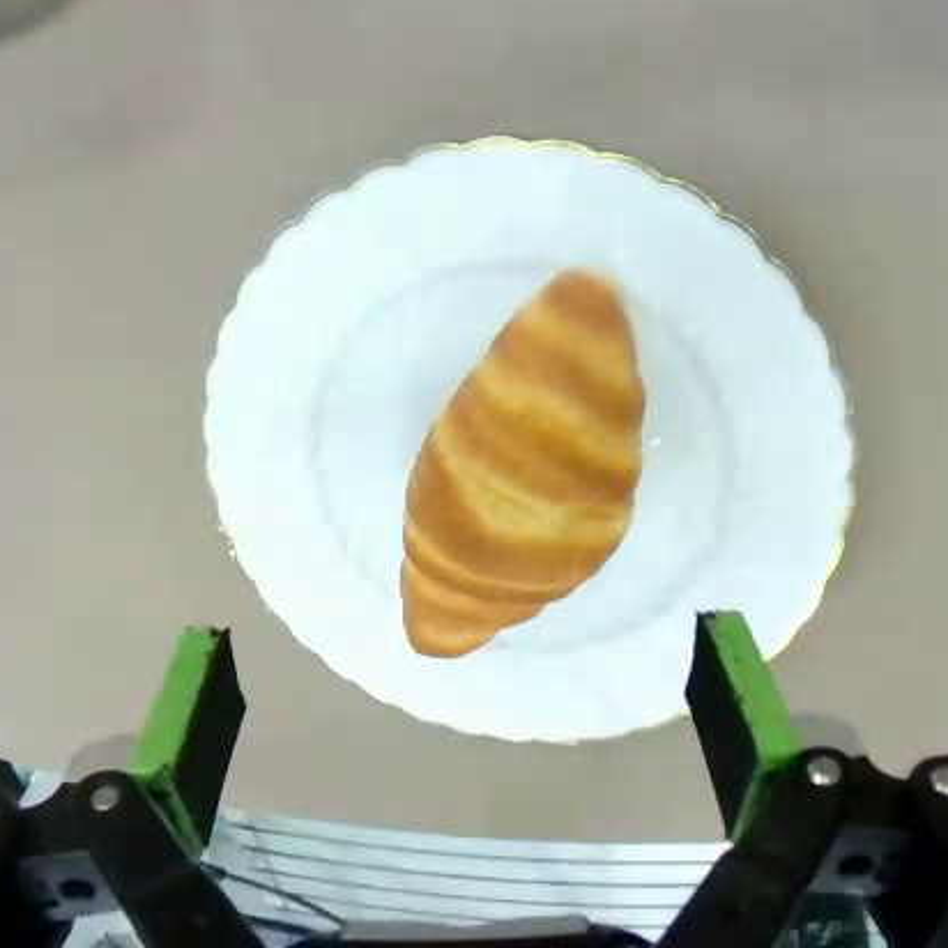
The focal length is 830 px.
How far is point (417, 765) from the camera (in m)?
0.350
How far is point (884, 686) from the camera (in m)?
0.279
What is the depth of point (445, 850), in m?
0.563
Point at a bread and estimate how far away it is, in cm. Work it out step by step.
Location: (523, 459)
Edge pixels: (415, 458), (640, 471)
Apparent span = √((640 − 415)² + (471 − 458)²) = 225 px
Physical span ≈ 6.8 cm
Depth = focal length × physical span ÷ apparent span = 830 × 6.8 ÷ 225 = 25.1 cm
